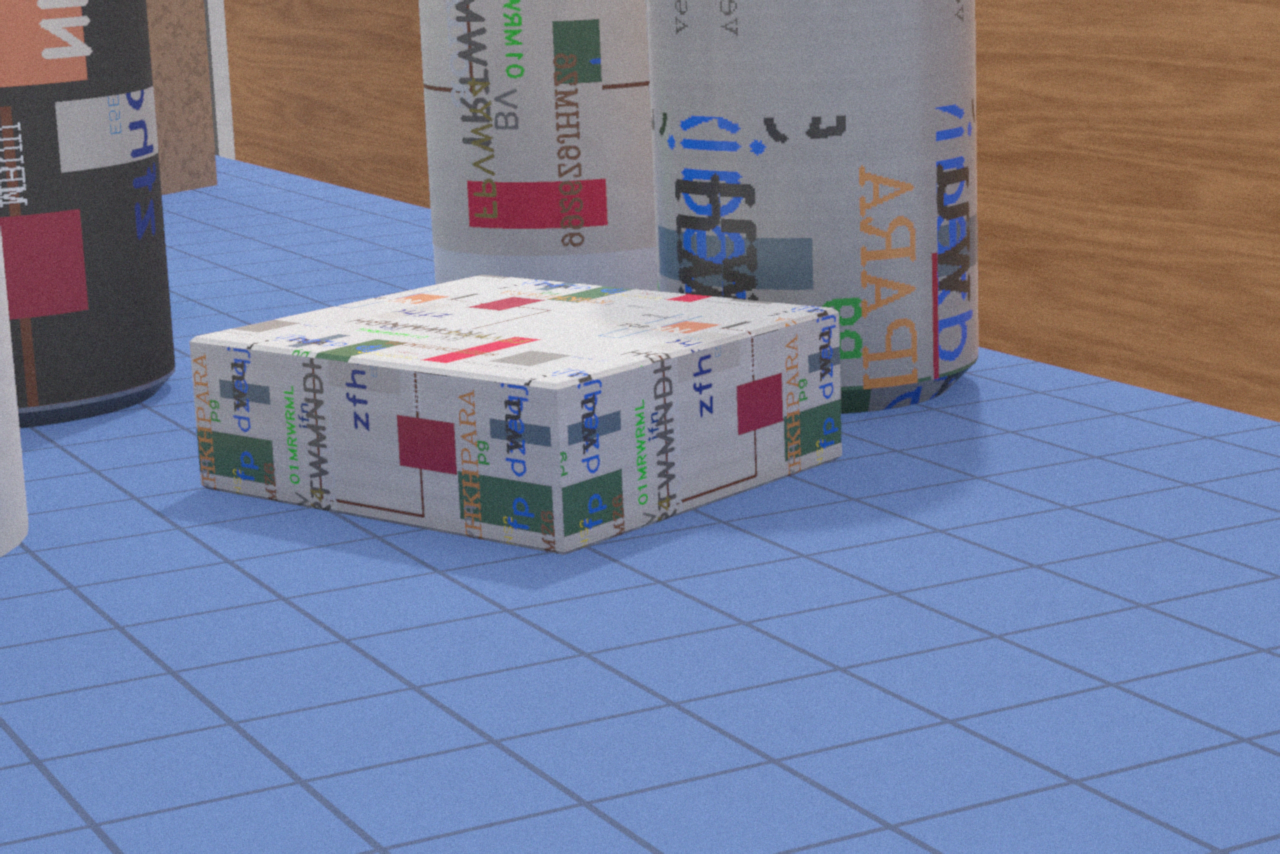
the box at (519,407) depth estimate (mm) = 400
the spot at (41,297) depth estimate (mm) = 505
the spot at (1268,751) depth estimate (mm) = 302
